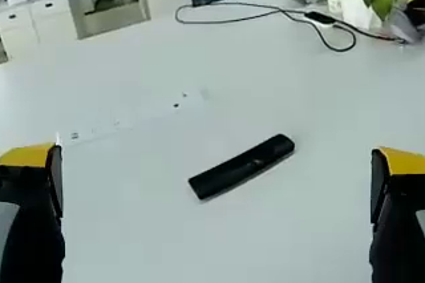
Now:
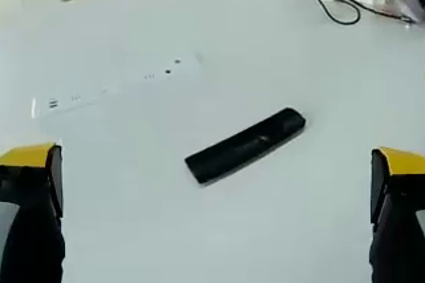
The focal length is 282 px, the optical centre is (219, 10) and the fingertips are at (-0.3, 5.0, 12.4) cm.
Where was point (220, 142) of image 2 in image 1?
[219, 164]
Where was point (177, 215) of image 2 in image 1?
[180, 227]
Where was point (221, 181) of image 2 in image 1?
[219, 197]
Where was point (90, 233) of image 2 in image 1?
[96, 246]
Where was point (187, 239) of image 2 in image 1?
[188, 247]
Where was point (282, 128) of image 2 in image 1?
[273, 152]
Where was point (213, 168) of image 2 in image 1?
[213, 186]
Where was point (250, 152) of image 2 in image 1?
[246, 172]
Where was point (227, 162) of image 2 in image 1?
[226, 181]
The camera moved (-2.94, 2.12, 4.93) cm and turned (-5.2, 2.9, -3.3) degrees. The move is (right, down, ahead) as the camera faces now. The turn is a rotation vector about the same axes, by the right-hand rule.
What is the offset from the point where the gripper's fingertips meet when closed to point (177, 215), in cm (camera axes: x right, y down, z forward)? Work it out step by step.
In image 1: (180, 227)
Lens distortion: too large to triangulate
Depth by eye ~ 21.7 cm
Right of the camera ~ -4.1 cm
Down from the camera ~ 19.8 cm
Offset = (right, down, depth) - fingertips = (-4.1, 19.8, 21.7) - (-0.3, 5.0, 12.4) = (-3.8, 14.8, 9.3) cm
Is that point where the fingertips would close? no
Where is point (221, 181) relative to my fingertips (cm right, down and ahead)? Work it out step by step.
In image 1: (219, 197)
Lens distortion: too large to triangulate
Depth by eye ~ 25.6 cm
Right of the camera ~ 0.1 cm
Down from the camera ~ 17.8 cm
Offset = (right, down, depth) - fingertips = (0.1, 17.8, 25.6) - (-0.3, 5.0, 12.4) = (0.4, 12.8, 13.2) cm
Is that point where the fingertips would close? no
